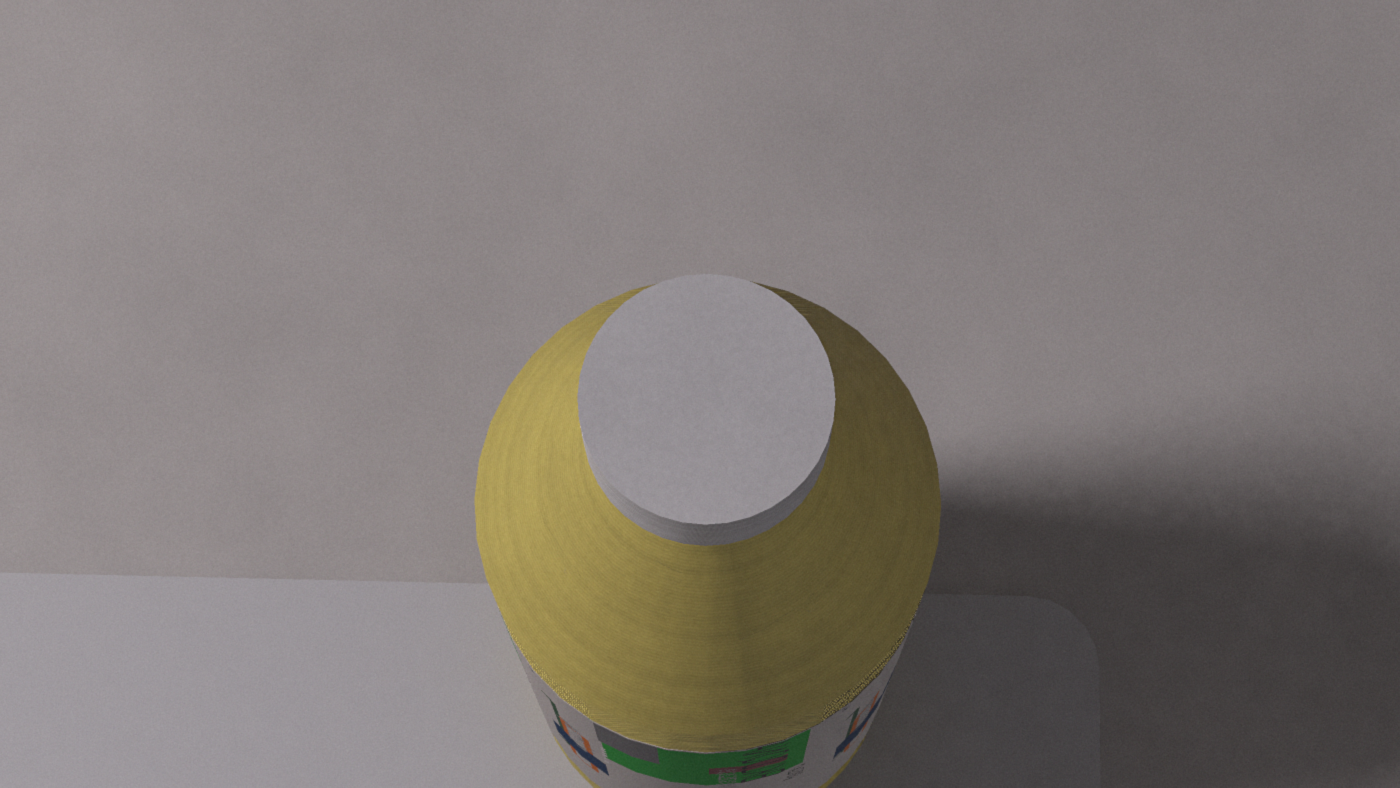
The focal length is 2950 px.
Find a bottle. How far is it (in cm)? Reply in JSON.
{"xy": [708, 534], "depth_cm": 34.6}
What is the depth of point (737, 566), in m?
0.365
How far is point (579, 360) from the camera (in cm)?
38.6
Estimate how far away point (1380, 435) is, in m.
0.543
